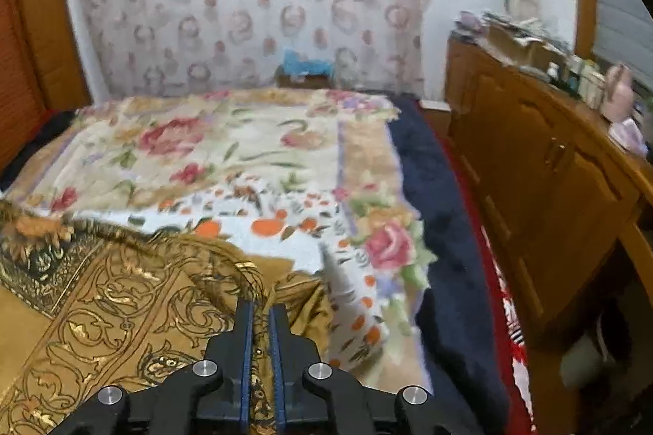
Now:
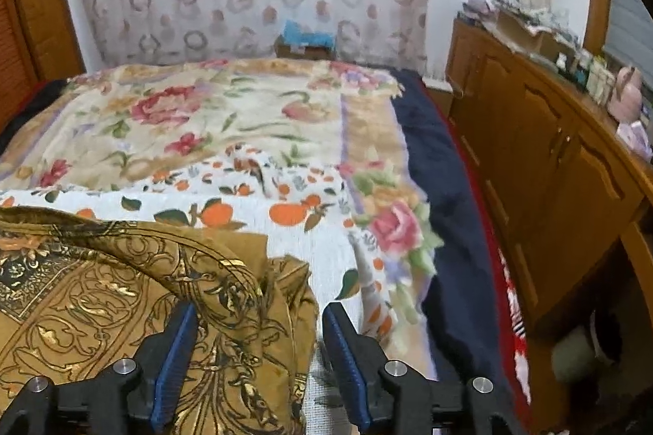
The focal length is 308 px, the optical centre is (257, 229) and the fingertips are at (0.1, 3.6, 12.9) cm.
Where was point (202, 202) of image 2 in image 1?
[196, 220]
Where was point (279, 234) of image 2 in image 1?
[260, 243]
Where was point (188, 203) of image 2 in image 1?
[185, 221]
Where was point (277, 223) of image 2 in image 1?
[257, 235]
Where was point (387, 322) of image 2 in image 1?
[374, 333]
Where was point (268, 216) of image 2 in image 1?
[250, 229]
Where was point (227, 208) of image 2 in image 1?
[216, 224]
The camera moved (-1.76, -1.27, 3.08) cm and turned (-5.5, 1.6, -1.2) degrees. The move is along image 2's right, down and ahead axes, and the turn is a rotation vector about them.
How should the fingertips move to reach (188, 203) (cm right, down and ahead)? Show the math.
In image 1: (185, 221)
Lens distortion: small
With the camera's turn undone = (185, 221) rotated by (5.5, -1.6, 1.2) degrees = (176, 189)
Disparity in y = 189 - 203 = -14 px
Pixels from centre = 189 - 229 = -40 px
Depth = (focal length * move down - pixels from centre * move ahead) / disparity = (308 * (-1.27) - (-40) * 3.08) / (-14) = (-391.16 - (-123.2)) / (-14) = -267.96 / (-14) = 19.1 cm
Right of the camera = (x - centre x) * depth / focal length = (188 - 257) * 19.1 / 308 = -4.3 cm
Down from the camera = (y - centre y) * depth / focal length = (203 - 229) * 19.1 / 308 = -1.6 cm
Offset = (right, down, depth) - fingertips = (-4.3, -1.6, 19.1) - (0.1, 3.6, 12.9) = (-4.4, -5.2, 6.2) cm
Between the fingers? no
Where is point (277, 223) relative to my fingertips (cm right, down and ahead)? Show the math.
In image 1: (257, 235)
Lens distortion: small
With the camera's turn undone = (257, 235) rotated by (5.5, -1.6, 1.2) degrees = (249, 205)
Disparity in x = 249 - 277 = -28 px
Pixels from centre = 249 - 257 = -8 px
Depth = (focal length * move right - pixels from centre * move ahead) / disparity = (308 * (-1.76) - (-8) * 3.08) / (-28) = (-542.08 - (-24.64)) / (-28) = -517.44 / (-28) = 18.5 cm
Right of the camera = (x - centre x) * depth / focal length = (277 - 257) * 18.5 / 308 = 1.2 cm
Down from the camera = (y - centre y) * depth / focal length = (223 - 229) * 18.5 / 308 = -0.4 cm
Offset = (right, down, depth) - fingertips = (1.2, -0.4, 18.5) - (0.1, 3.6, 12.9) = (1.1, -4.0, 5.6) cm
Between the fingers? no
